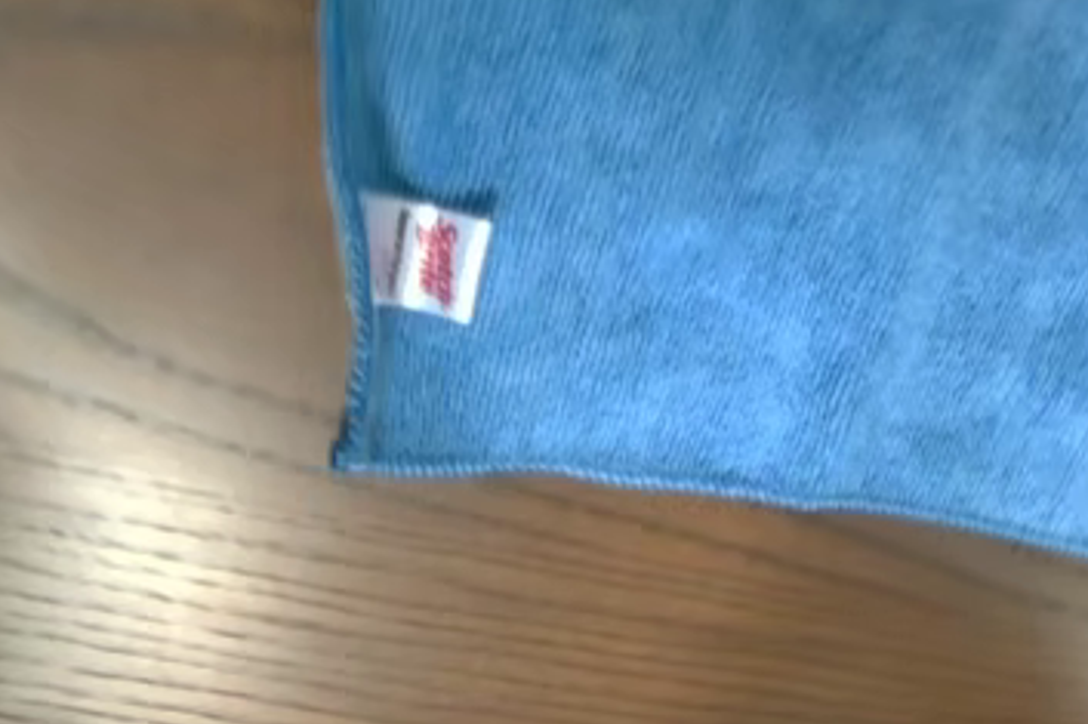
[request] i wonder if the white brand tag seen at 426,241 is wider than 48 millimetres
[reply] No
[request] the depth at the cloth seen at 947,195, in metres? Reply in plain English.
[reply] The cloth seen at 947,195 appears at a camera distance of 0.210 metres.
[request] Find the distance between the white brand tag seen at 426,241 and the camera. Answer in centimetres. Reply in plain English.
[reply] Along the camera's viewing axis, the white brand tag seen at 426,241 is 19.5 centimetres out.
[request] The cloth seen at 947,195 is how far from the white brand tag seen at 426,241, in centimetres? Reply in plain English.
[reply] The vector from the white brand tag seen at 426,241 to the cloth seen at 947,195 has a length of 11.1 centimetres.
